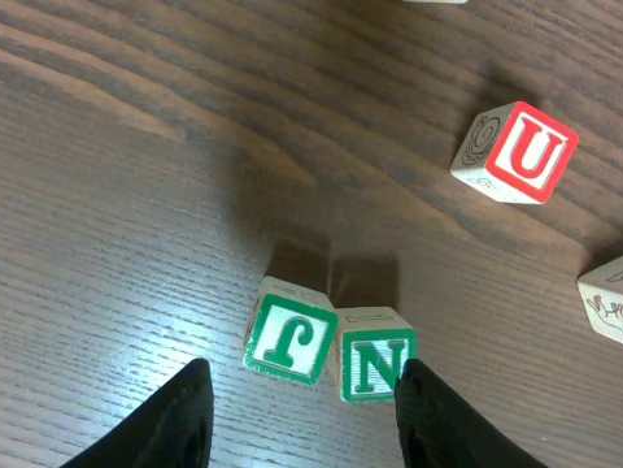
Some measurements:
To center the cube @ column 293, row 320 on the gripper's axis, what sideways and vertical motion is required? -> To line the gripper up with the cube @ column 293, row 320 in its own frame, it should move 0.2 cm left and 2.5 cm down.
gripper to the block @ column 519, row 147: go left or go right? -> Right, judging by the image.
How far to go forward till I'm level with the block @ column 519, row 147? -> About 8.8 cm.
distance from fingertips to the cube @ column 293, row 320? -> The fingertips are 6.2 cm from the cube @ column 293, row 320.
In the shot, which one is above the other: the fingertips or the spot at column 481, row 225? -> In the shot, the spot at column 481, row 225 is above the fingertips.
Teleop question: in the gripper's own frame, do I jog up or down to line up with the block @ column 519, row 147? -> For pointing at the block @ column 519, row 147, the required vertical shift in gripper coordinates is up.
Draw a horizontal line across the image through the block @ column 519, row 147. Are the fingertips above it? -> No.
